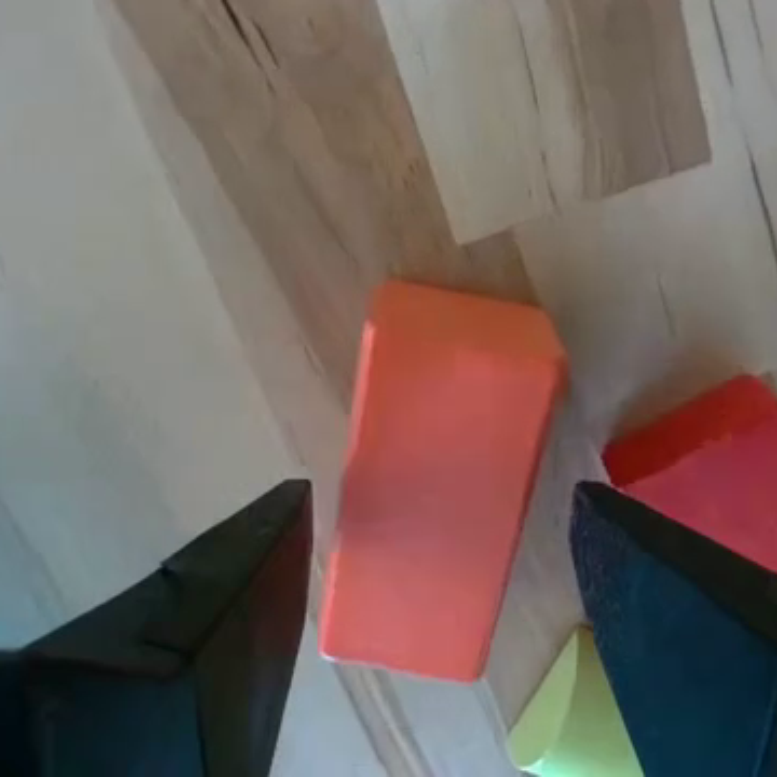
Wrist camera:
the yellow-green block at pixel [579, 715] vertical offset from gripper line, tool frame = Down: 5 cm.
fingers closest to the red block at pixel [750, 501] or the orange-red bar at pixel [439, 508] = The orange-red bar.
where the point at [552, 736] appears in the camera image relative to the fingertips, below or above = Below.
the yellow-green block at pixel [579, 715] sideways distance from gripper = Right: 3 cm.
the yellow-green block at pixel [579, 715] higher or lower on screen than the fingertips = Lower.
